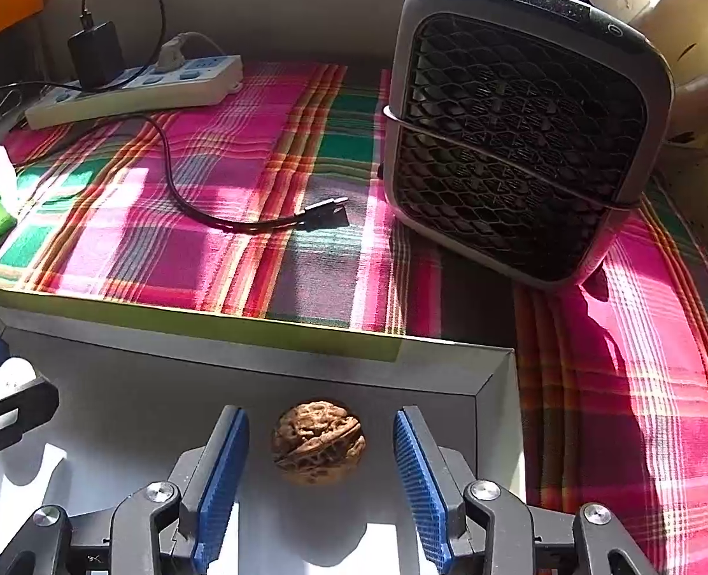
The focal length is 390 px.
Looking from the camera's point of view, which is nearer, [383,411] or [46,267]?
[383,411]

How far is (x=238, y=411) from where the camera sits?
10.9 centimetres

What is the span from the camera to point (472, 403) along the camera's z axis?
0.14 metres

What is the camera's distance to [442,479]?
81 millimetres

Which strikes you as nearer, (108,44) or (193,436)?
(193,436)

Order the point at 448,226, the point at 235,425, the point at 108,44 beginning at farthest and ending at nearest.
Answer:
the point at 108,44
the point at 448,226
the point at 235,425

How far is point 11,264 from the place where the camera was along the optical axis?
0.586 feet

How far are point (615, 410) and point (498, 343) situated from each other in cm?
6.8

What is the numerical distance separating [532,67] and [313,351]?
0.421 feet

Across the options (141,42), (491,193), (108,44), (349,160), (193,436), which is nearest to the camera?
(193,436)

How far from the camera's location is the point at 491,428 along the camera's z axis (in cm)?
12.4

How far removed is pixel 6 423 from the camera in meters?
0.09

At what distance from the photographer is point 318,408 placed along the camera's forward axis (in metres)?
0.12

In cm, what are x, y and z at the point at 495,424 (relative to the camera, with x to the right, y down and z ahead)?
(4.9, 4.5, 12.2)

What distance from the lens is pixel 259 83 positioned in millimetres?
339

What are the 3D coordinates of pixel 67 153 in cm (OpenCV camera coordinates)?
(-24.9, -12.7, 26.5)

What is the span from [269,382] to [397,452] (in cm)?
5.6

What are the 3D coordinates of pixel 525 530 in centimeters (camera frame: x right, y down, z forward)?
(3.6, 4.8, 6.3)

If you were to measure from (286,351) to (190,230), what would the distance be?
4.15 inches

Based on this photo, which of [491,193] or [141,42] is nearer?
[491,193]

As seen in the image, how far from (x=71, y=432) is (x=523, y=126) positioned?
217 millimetres

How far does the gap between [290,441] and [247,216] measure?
13.5cm

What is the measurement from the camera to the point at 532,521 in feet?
0.22
